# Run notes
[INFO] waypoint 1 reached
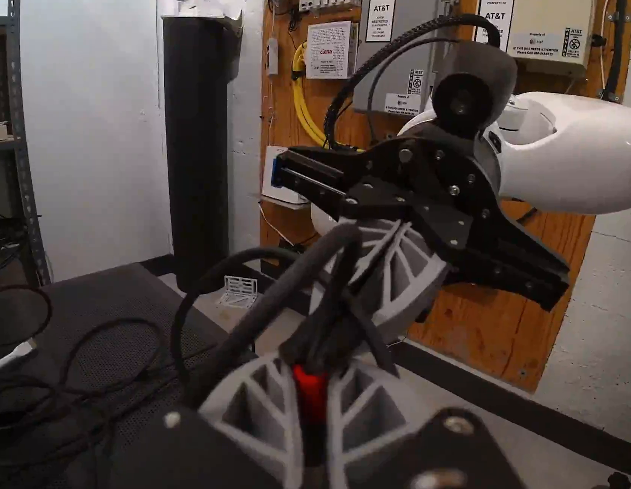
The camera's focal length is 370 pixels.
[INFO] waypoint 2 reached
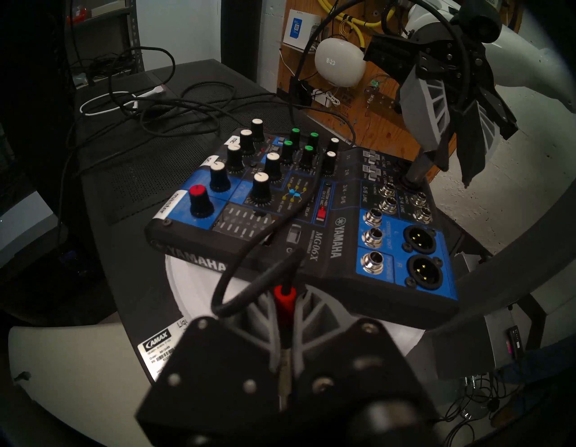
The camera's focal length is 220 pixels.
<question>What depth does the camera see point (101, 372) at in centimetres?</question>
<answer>24.8 centimetres.</answer>
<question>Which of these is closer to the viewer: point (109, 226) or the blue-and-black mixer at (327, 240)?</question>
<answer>The blue-and-black mixer at (327, 240).</answer>
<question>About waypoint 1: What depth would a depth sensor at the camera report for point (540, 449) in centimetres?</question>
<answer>98.6 centimetres.</answer>
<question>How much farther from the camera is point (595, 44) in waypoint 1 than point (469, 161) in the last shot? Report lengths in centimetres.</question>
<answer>59.1 centimetres.</answer>
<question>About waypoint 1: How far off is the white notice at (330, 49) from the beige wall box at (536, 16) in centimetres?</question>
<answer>61.3 centimetres.</answer>
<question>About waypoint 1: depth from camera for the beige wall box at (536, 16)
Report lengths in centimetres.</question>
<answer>68.8 centimetres.</answer>
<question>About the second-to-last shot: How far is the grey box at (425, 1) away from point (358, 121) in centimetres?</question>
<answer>41.6 centimetres.</answer>
